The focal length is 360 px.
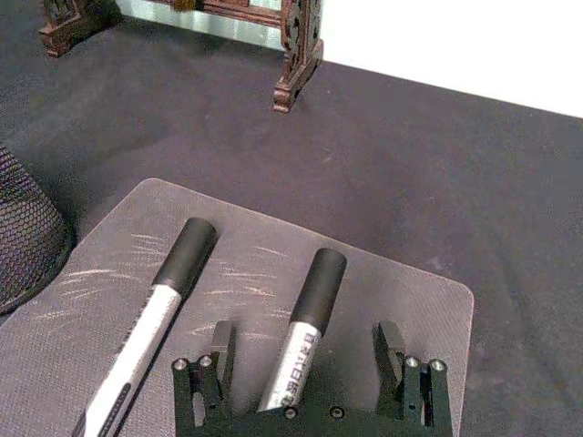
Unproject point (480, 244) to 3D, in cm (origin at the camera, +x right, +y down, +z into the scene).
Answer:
(12.2, 1.6, 22.7)

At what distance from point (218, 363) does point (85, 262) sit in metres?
0.123

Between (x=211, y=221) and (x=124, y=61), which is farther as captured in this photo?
(x=124, y=61)

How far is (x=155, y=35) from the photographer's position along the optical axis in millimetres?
393

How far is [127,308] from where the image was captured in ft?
0.645

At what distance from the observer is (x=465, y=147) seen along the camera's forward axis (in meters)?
0.285

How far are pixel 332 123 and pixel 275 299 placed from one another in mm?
168

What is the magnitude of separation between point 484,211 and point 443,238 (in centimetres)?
4.1

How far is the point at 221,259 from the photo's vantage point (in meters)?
0.216

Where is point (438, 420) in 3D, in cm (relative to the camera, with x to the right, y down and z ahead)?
(4.9, 6.6, 11.7)

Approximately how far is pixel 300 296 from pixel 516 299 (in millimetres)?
126

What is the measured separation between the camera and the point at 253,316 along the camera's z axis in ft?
0.640

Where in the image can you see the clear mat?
(414,295)

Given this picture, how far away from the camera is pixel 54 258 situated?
206 mm

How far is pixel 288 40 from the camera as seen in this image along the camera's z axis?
0.911 feet

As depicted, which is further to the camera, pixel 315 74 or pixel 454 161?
pixel 315 74

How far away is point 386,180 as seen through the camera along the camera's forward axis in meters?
0.261

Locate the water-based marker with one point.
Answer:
(314,291)

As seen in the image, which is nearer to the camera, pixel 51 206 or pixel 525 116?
pixel 51 206
